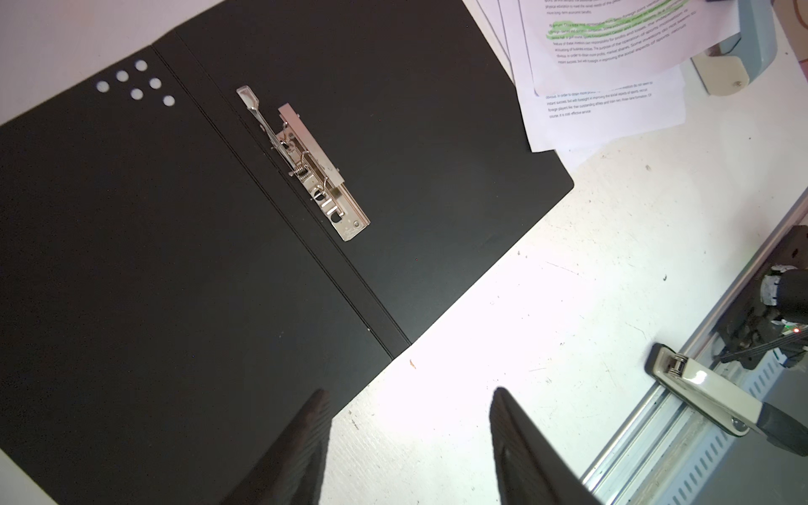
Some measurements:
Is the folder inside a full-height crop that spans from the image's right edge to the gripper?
No
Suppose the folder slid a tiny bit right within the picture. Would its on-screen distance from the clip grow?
No
